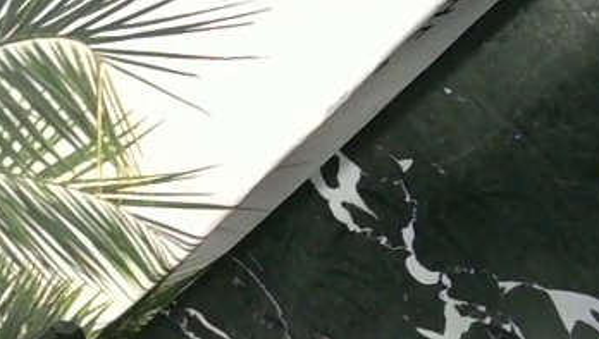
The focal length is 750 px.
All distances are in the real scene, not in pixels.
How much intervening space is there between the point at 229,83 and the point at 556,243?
0.08m

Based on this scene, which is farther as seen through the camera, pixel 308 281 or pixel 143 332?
pixel 143 332

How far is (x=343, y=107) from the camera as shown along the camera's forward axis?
0.490ft

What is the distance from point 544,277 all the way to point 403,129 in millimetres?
49

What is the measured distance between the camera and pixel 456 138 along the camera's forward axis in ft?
0.57

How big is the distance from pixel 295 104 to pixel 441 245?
59 mm

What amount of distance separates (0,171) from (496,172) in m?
0.14

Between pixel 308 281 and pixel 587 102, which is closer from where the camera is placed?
pixel 587 102

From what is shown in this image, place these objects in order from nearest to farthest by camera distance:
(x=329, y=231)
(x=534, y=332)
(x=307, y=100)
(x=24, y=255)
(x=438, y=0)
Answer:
(x=438, y=0)
(x=307, y=100)
(x=534, y=332)
(x=329, y=231)
(x=24, y=255)

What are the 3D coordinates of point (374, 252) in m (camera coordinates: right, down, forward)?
(0.020, 0.022, 0.199)

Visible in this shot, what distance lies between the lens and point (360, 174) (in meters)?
0.20

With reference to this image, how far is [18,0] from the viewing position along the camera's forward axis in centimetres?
19.5

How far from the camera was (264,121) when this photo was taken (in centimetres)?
15.8

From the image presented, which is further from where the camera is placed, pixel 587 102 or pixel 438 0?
pixel 587 102

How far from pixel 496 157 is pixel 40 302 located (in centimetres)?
15.1

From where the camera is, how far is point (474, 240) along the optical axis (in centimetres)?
18.0

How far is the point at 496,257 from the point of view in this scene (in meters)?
0.18

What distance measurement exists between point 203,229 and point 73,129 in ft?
0.15

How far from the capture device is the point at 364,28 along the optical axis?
0.14 m

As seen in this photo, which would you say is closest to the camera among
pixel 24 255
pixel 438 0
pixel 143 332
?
pixel 438 0

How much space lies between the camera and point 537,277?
0.17 metres

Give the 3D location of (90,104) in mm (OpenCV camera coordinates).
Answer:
(-52, -16, 191)

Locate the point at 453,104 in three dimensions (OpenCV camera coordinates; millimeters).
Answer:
(35, -15, 173)
